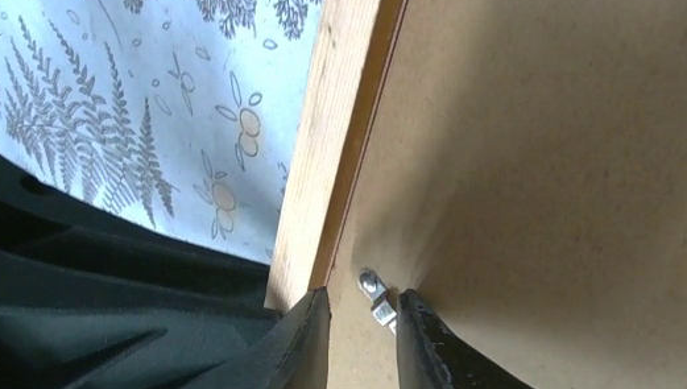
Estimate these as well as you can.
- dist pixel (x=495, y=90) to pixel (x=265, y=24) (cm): 7.6
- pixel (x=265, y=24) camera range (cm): 16.5
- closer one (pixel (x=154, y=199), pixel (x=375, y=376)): pixel (x=375, y=376)
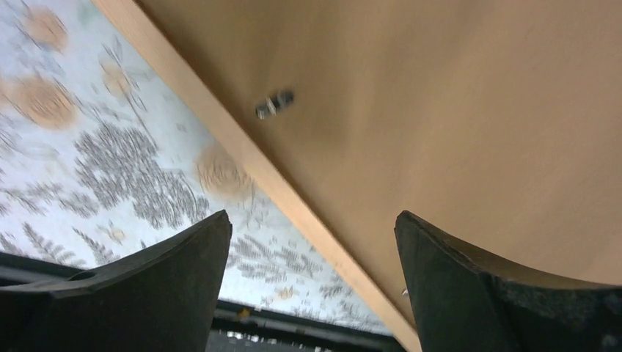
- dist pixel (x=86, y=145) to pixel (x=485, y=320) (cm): 21.5
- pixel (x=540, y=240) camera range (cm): 23.1
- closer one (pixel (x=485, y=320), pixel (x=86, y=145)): pixel (x=485, y=320)
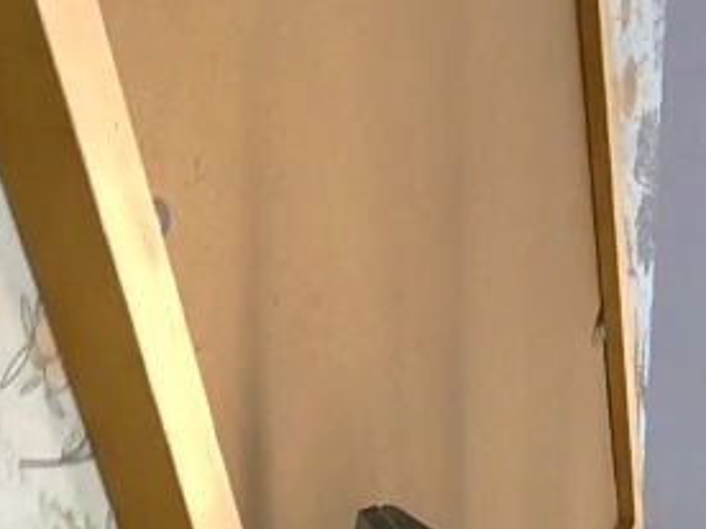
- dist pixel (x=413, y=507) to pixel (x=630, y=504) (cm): 28.4
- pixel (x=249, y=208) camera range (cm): 25.5
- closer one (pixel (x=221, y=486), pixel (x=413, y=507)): pixel (x=221, y=486)
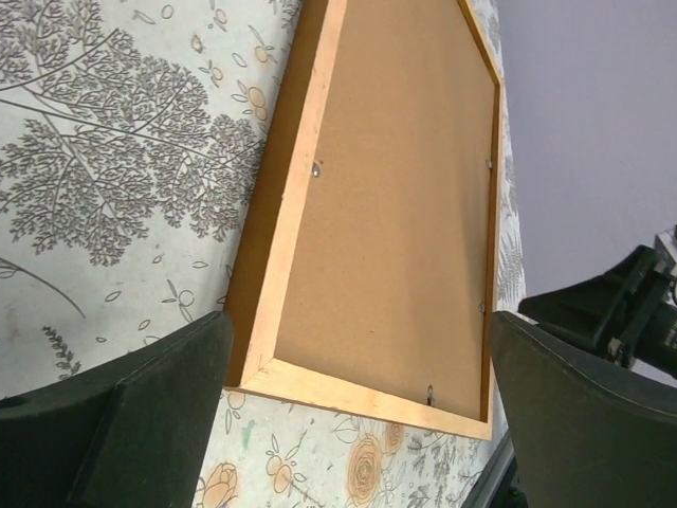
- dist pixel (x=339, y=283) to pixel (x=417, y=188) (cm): 13.4
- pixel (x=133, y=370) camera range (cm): 9.4
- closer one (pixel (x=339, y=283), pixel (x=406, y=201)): pixel (x=339, y=283)
